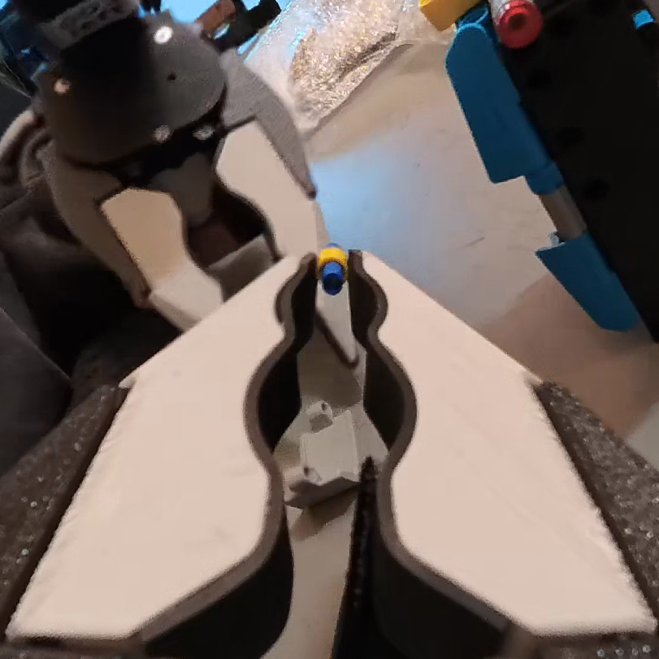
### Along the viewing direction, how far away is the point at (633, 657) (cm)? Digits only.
6.1

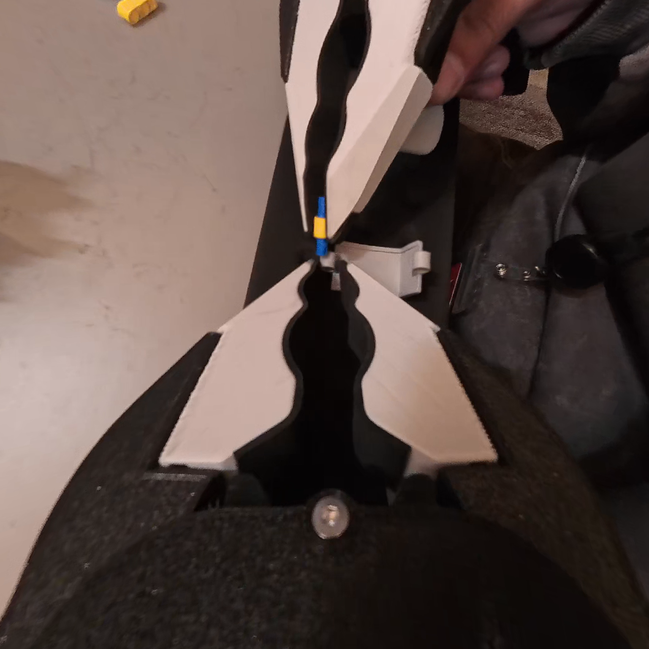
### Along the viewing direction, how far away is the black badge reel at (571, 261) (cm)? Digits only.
17.3

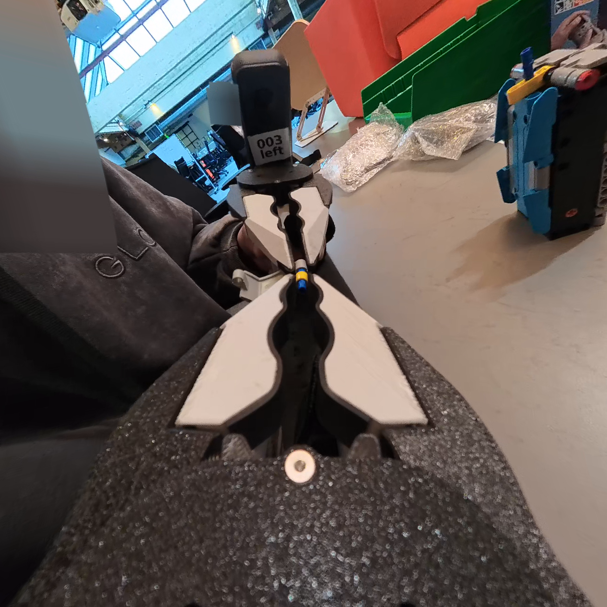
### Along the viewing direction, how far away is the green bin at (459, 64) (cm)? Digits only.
40.3

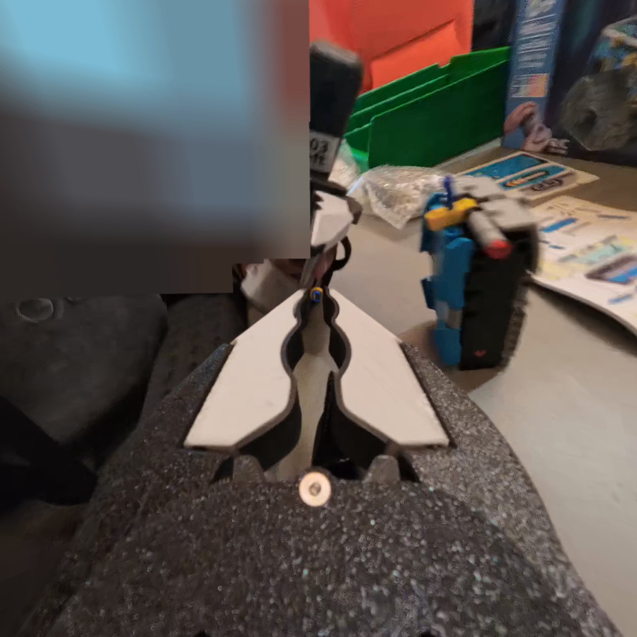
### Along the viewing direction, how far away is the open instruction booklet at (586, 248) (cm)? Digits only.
23.2

